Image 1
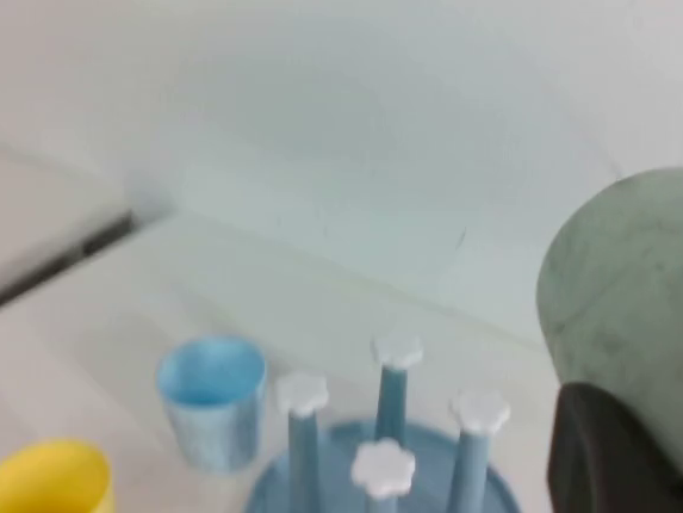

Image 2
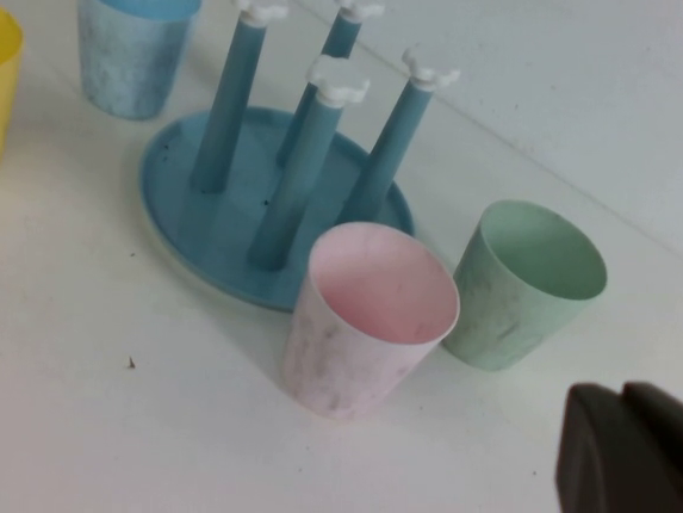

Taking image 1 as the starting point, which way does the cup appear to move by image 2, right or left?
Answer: right
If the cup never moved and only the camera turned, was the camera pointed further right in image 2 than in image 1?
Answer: no
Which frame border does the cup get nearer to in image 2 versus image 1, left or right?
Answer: right
